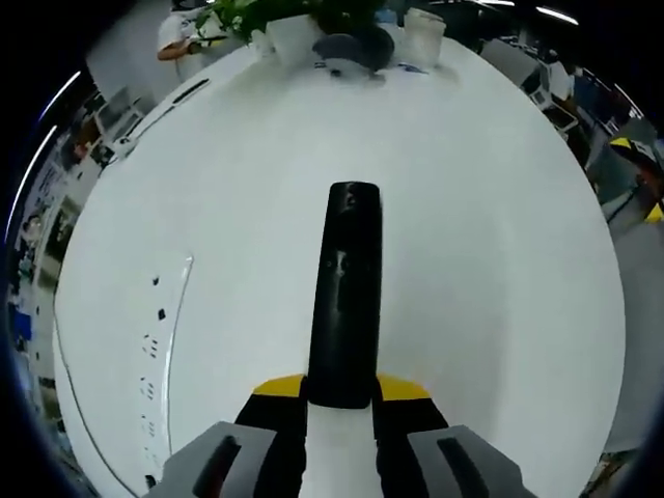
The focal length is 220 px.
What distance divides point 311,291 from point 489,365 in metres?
0.151

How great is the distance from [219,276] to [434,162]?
23.2 cm

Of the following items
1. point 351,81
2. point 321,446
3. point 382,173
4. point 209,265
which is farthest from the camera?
point 351,81

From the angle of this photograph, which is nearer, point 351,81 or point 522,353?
point 522,353

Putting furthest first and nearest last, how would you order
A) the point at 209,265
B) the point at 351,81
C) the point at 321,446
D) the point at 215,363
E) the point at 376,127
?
the point at 351,81, the point at 376,127, the point at 209,265, the point at 215,363, the point at 321,446

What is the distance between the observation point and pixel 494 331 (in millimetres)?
138

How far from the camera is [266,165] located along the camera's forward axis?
20.3cm

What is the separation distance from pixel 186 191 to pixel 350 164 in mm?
195

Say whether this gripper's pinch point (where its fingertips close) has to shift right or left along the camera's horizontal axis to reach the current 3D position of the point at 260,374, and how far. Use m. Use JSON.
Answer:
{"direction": "left", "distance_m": 0.057}

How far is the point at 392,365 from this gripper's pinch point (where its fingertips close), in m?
0.043

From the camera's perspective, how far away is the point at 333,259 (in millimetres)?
127

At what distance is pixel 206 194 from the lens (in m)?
0.197

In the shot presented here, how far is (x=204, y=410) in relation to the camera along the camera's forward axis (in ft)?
0.414

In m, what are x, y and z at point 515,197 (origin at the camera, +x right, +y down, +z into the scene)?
(0.191, -0.075, 0.180)

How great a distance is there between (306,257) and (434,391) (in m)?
0.138

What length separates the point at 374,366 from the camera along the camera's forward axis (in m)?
0.111

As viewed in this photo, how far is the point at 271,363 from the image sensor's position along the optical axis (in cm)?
14.1

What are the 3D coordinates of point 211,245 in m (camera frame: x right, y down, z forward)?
(-0.121, -0.019, 0.175)

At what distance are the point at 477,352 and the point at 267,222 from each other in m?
0.201

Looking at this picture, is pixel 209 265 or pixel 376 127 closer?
pixel 209 265

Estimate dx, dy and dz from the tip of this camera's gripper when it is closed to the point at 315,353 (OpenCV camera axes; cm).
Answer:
(-1.2, -0.3, -1.1)

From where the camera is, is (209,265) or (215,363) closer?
(215,363)

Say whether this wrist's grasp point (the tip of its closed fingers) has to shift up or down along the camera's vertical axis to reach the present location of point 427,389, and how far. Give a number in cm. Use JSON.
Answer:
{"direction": "down", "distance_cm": 3.7}

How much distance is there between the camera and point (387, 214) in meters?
0.176

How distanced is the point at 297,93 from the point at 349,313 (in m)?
0.335

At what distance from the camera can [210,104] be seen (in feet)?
0.942

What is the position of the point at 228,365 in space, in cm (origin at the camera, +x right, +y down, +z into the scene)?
(-8.8, 7.7, 14.0)
